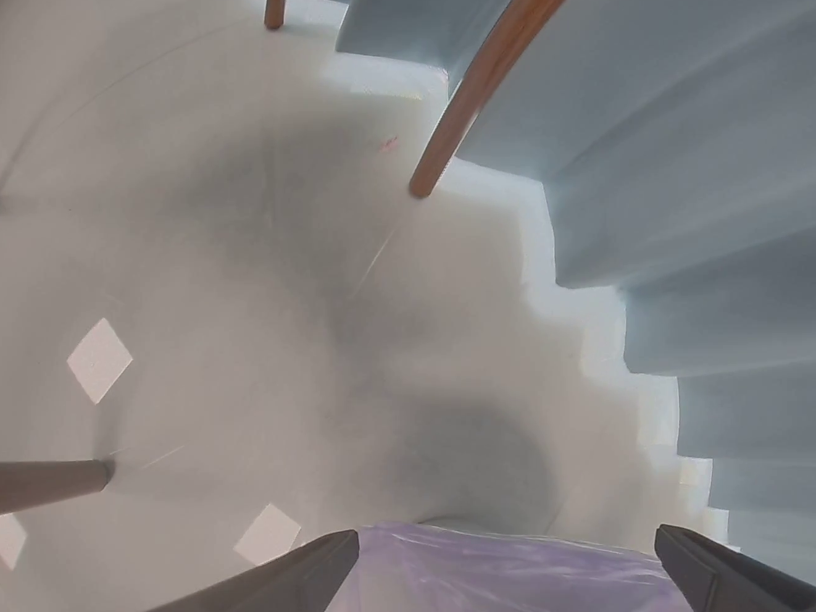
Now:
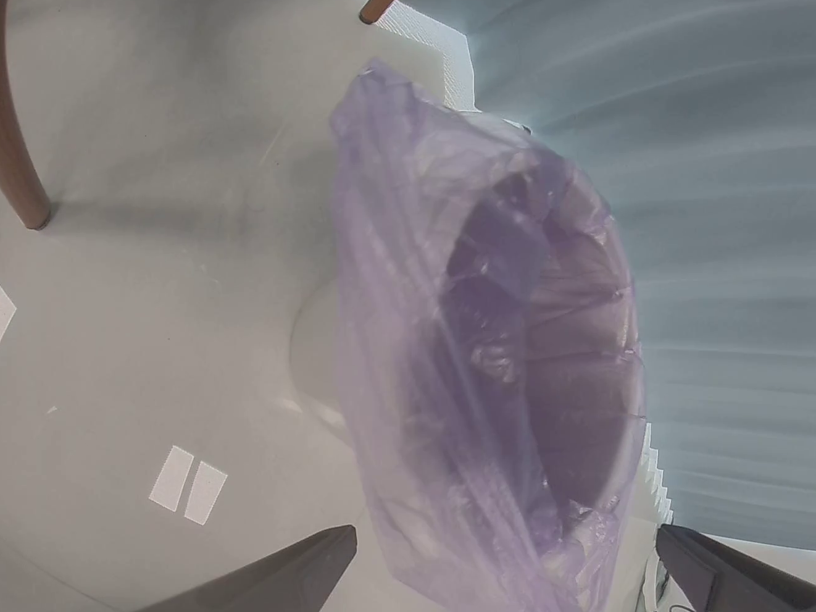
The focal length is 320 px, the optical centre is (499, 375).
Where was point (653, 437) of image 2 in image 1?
hidden
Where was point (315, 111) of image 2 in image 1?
[364, 336]
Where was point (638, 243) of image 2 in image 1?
[747, 423]
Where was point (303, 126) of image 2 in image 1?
[353, 360]
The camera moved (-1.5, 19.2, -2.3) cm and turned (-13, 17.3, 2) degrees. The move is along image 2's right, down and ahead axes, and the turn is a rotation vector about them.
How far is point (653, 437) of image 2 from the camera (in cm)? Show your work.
Same point in image 1: hidden, so can't triangulate
Estimated depth ≈ 105.4 cm
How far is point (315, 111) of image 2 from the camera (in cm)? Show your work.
Same point in image 1: (364, 336)
Lens distortion: too large to triangulate
Estimated depth ≈ 25.1 cm
